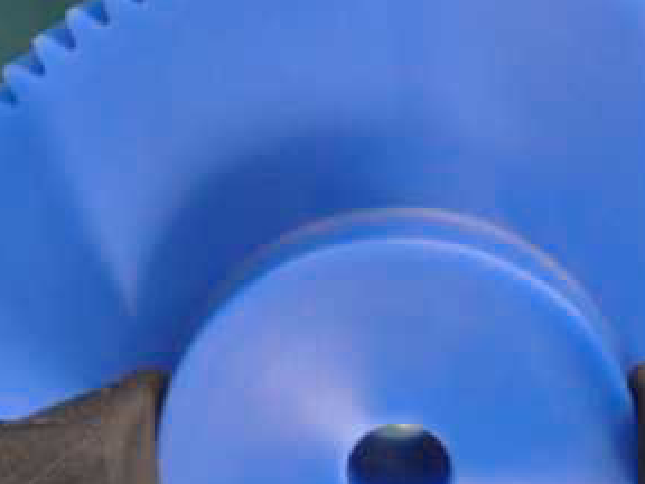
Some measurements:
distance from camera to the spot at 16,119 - 0.17 m
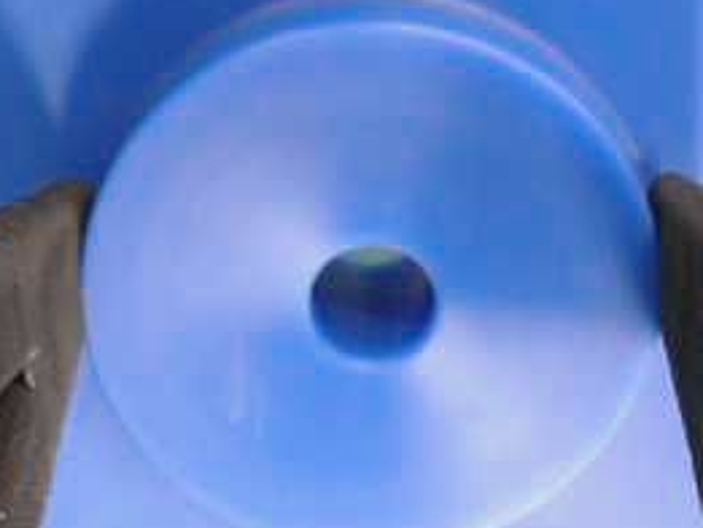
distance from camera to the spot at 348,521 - 0.17 m
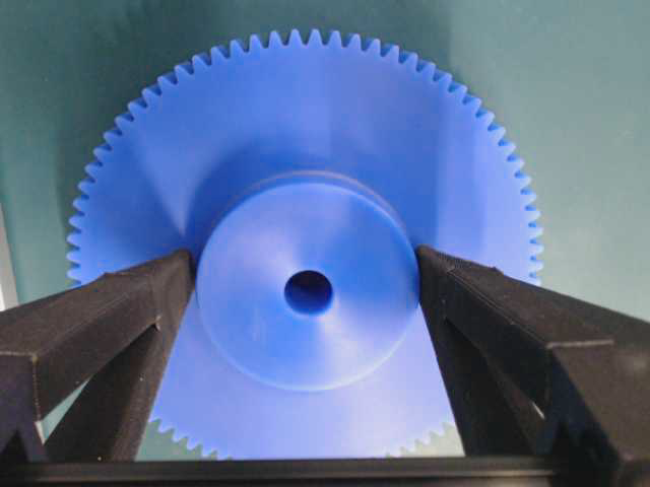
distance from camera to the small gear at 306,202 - 0.16 m
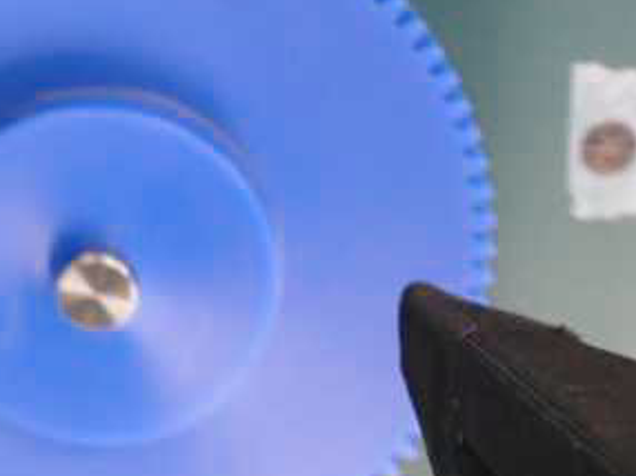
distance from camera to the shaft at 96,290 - 0.21 m
